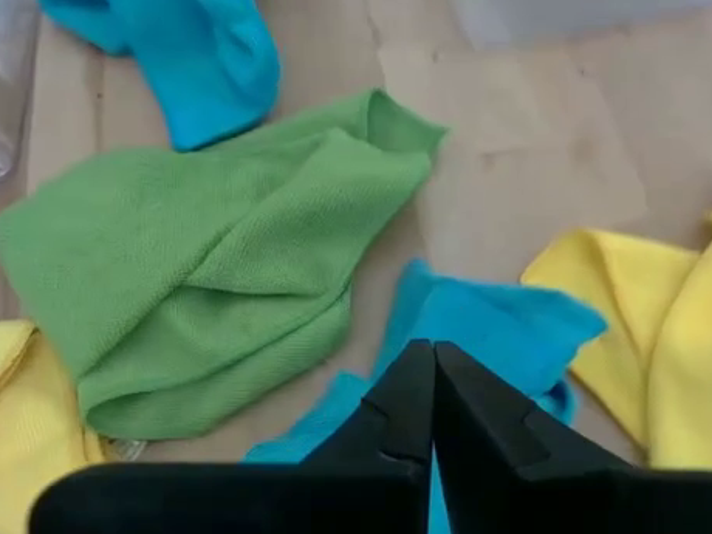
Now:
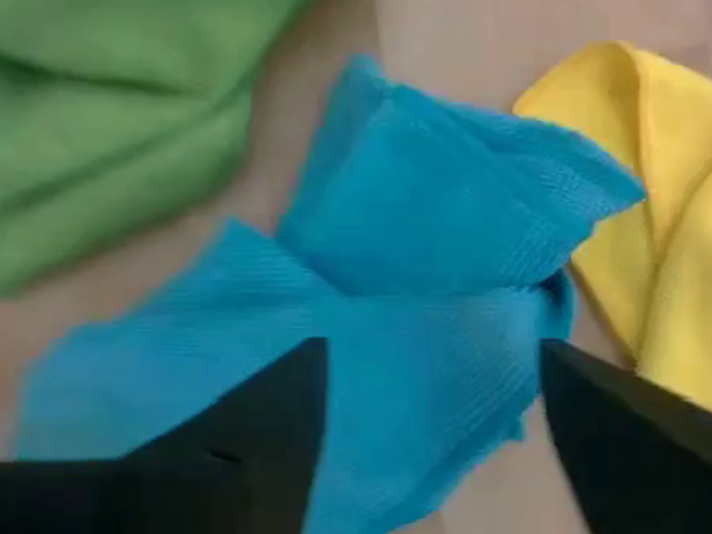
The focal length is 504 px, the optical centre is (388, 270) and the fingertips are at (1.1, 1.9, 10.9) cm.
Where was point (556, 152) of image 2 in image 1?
[543, 309]
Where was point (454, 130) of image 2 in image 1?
[478, 301]
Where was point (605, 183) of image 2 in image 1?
[576, 325]
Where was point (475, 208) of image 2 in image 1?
[498, 348]
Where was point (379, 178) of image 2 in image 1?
[437, 335]
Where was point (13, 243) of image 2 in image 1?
[210, 399]
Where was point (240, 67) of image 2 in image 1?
[343, 277]
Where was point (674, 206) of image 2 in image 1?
[649, 334]
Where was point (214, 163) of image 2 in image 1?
[332, 336]
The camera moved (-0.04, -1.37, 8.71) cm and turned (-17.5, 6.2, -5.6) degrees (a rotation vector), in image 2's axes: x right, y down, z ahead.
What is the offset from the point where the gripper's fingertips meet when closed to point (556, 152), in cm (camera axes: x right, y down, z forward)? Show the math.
In image 1: (543, 309)
Lens distortion: small
Corrected for the turn = (543, 309) rotated by (17.5, -6.2, 5.6) degrees = (490, 167)
Parallax in x = 490 - 556 = -66 px
Pixels from centre = 490 - 388 = 102 px
Depth = (focal length * move right - pixels from centre * move ahead) / parallax = (504 * (-0.04) - 102 * 8.71) / (-66) = (-20.16 - 888.42) / (-66) = -908.58 / (-66) = 13.8 cm
Right of the camera = (x - centre x) * depth / focal length = (556 - 388) * 13.8 / 504 = 4.6 cm
Down from the camera = (y - centre y) * depth / focal length = (152 - 270) * 13.8 / 504 = -3.2 cm
Offset = (right, down, depth) - fingertips = (4.6, -3.2, 13.8) - (1.1, 1.9, 10.9) = (3.5, -5.1, 2.9) cm
If I closed now, would that point be between the fingertips? no
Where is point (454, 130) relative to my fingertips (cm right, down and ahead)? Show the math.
In image 1: (478, 301)
Lens distortion: small
Corrected for the turn = (478, 301) rotated by (17.5, -6.2, 5.6) degrees = (428, 151)
Parallax in x = 428 - 454 = -26 px
Pixels from centre = 428 - 388 = 40 px
Depth = (focal length * move right - pixels from centre * move ahead) / parallax = (504 * (-0.04) - 40 * 8.71) / (-26) = (-20.16 - 348.4) / (-26) = -368.56 / (-26) = 14.2 cm
Right of the camera = (x - centre x) * depth / focal length = (454 - 388) * 14.2 / 504 = 1.9 cm
Down from the camera = (y - centre y) * depth / focal length = (130 - 270) * 14.2 / 504 = -3.9 cm
Offset = (right, down, depth) - fingertips = (1.9, -3.9, 14.2) - (1.1, 1.9, 10.9) = (0.8, -5.8, 3.3) cm
If I closed now, would that point be between the fingertips? no
